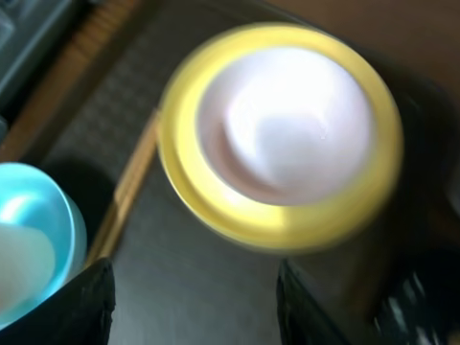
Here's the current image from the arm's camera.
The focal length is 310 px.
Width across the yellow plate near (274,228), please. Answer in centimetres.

19.0

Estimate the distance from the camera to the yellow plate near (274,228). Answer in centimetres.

23.4

